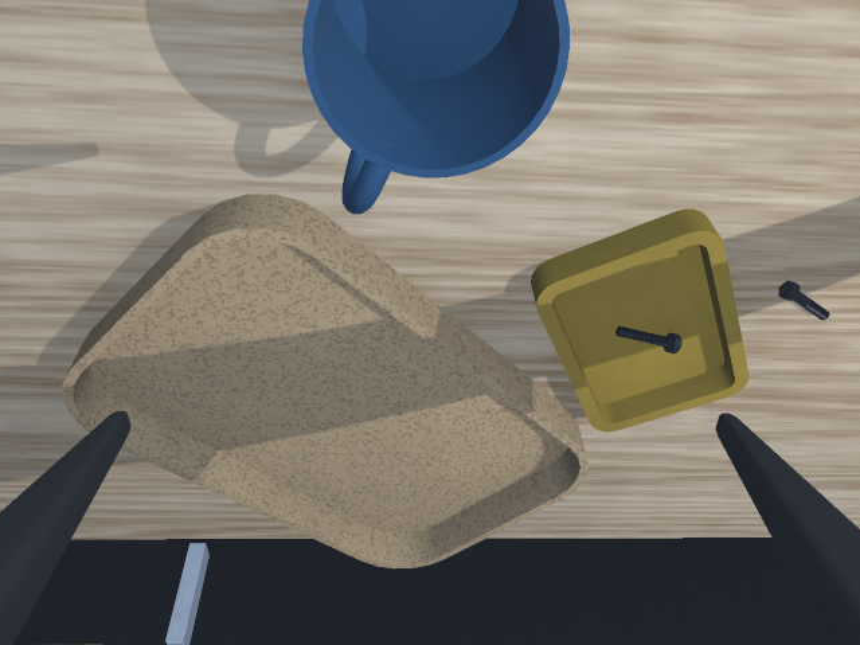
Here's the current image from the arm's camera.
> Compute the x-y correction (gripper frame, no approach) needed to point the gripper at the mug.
0.3 cm right; 1.5 cm up
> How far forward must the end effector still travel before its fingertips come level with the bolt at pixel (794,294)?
22.2 cm
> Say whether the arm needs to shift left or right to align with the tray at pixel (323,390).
left
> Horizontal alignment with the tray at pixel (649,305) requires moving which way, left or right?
right
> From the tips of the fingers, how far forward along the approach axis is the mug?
19.5 cm
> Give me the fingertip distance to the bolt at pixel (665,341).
29.1 cm
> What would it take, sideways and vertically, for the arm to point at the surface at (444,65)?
0.8 cm right; 2.1 cm up
